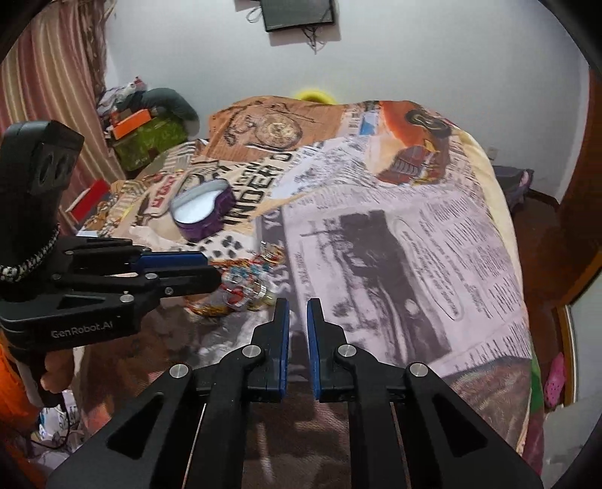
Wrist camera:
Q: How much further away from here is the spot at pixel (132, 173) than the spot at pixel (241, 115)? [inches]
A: Roughly 35.3 inches.
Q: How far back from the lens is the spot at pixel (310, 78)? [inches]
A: Roughly 44.0 inches.
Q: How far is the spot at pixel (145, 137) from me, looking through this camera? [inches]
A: Roughly 48.2 inches.
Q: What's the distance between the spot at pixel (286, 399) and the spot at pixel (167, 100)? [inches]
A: Roughly 70.7 inches.
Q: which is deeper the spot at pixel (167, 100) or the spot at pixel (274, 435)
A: The spot at pixel (167, 100).
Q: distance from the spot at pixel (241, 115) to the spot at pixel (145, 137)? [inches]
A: Roughly 44.8 inches.
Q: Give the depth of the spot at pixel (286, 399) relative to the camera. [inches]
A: Roughly 4.2 inches.
